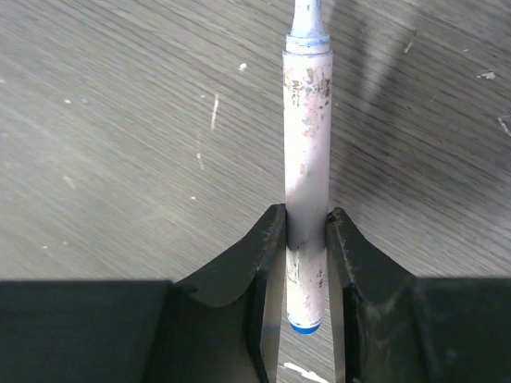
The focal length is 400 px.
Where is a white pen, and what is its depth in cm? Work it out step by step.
Pixel: (307, 56)
Endpoints: (284, 141), (330, 141)
Size in the image = 330 - 284 = 46 px
Real size: about 1.4 cm
Distance = focal length * real size / size in the image = 400 * 1.4 / 46 = 12.2 cm
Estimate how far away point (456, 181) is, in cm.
14.3
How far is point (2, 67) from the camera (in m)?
0.202
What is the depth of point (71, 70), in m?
0.186
